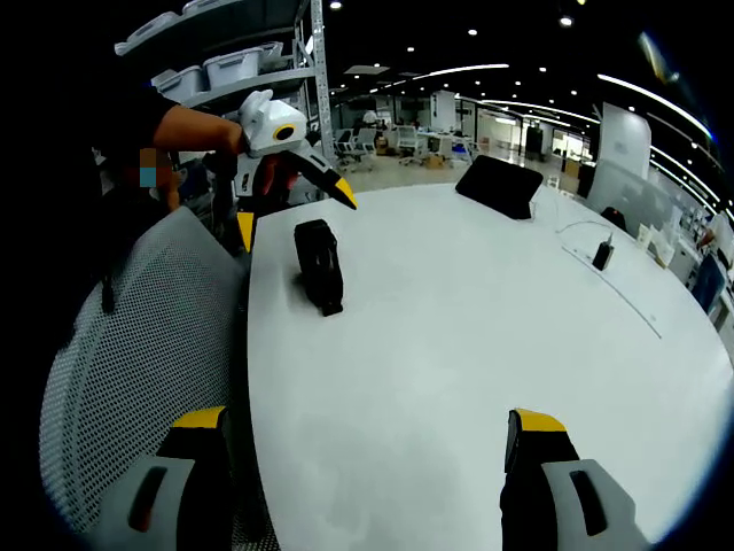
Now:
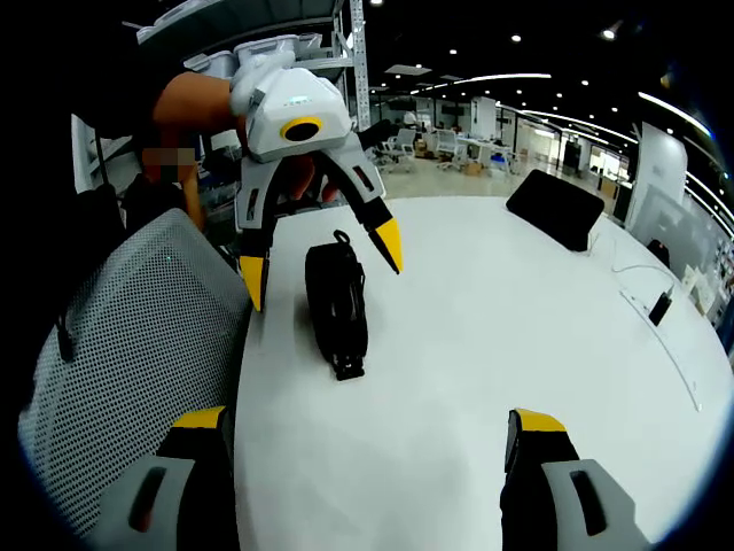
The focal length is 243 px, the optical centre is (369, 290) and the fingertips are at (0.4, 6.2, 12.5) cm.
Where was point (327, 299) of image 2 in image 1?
[312, 253]
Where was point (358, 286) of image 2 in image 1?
[332, 245]
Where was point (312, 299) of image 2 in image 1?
[301, 261]
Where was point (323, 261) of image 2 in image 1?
[307, 233]
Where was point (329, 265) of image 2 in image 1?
[310, 232]
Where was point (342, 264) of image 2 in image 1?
[318, 231]
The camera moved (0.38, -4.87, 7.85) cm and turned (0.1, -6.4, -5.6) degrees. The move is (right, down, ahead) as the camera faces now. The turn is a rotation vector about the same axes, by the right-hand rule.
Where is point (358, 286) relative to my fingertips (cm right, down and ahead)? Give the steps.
In image 1: (332, 245)
Lens distortion: small
With the camera's turn undone = (332, 245) rotated by (-0.1, 6.4, 5.6) degrees = (364, 244)
Shift in y = 244 - 286 = -42 px
Pixels from centre = 244 - 290 = -46 px
Depth = (focal length * move down - pixels from centre * move ahead) / shift = (243 * (-4.87) - (-46) * 7.85) / (-42) = (-1183.41 - (-361.1)) / (-42) = -822.31 / (-42) = 19.6 cm
Right of the camera = (x - centre x) * depth / focal length = (358 - 369) * 19.6 / 243 = -0.9 cm
Down from the camera = (y - centre y) * depth / focal length = (286 - 290) * 19.6 / 243 = -0.3 cm
Offset = (right, down, depth) - fingertips = (-0.9, -0.3, 19.6) - (0.4, 6.2, 12.5) = (-1.3, -6.5, 7.1) cm
Between the fingers? no
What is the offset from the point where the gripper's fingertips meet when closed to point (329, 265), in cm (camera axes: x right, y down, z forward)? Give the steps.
In image 1: (310, 232)
Lens distortion: too large to triangulate
Estimated depth: about 20.0 cm
Right of the camera = (x - centre x) * depth / focal length = (329 - 369) * 20.0 / 243 = -3.3 cm
Down from the camera = (y - centre y) * depth / focal length = (265 - 290) * 20.0 / 243 = -2.1 cm
Offset = (right, down, depth) - fingertips = (-3.3, -2.1, 20.0) - (0.4, 6.2, 12.5) = (-3.7, -8.3, 7.5) cm
Between the fingers? no
